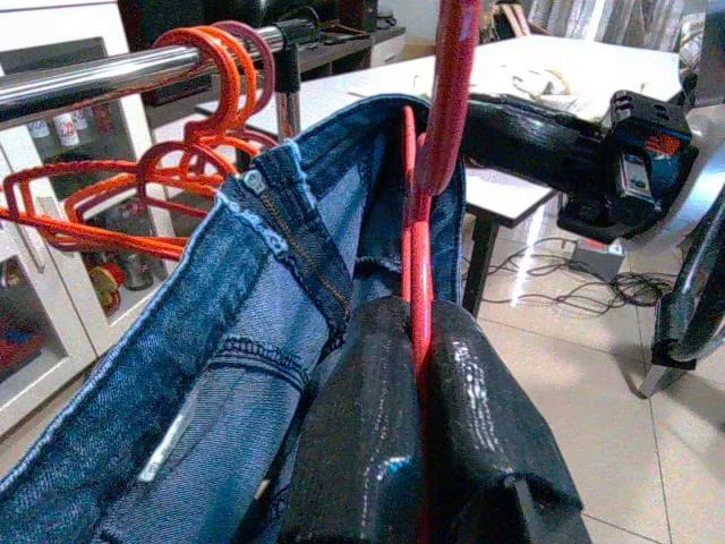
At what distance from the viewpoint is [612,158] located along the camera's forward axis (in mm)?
174

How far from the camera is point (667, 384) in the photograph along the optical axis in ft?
3.649

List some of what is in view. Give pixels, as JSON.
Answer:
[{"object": "red plastic hanger", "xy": [452, 91]}]

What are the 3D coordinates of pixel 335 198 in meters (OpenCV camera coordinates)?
(-0.013, -0.032, 0.190)

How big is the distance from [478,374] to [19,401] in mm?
1135

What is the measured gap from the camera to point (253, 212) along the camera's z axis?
164 millimetres

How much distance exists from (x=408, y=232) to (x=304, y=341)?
0.273 feet

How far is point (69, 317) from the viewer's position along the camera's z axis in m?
0.956

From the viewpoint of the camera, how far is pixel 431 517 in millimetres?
62

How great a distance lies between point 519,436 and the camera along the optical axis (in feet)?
0.193

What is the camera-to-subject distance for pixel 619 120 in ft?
0.553

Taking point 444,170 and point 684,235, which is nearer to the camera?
point 444,170

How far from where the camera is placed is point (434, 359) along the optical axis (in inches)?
2.79

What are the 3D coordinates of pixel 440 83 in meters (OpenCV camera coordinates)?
(0.012, -0.032, 0.076)

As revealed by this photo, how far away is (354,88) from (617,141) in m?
0.834

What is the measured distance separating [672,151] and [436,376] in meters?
0.153

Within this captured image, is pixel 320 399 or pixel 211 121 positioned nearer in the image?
pixel 320 399
